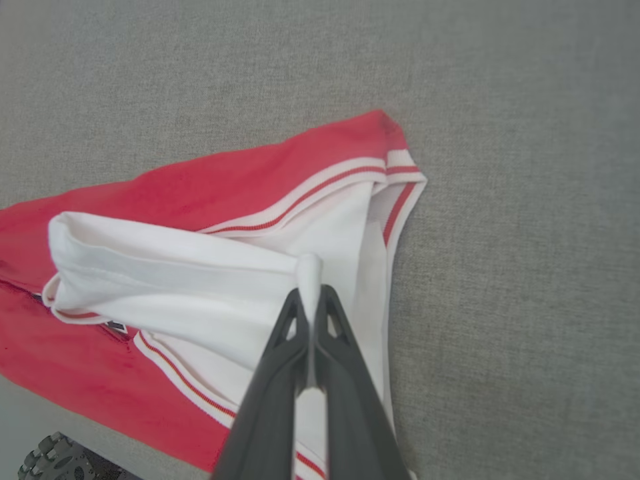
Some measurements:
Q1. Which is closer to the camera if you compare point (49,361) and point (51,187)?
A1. point (49,361)

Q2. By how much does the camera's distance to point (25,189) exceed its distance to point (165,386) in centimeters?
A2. 7.4

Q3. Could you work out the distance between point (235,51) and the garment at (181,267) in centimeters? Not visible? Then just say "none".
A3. 13.5

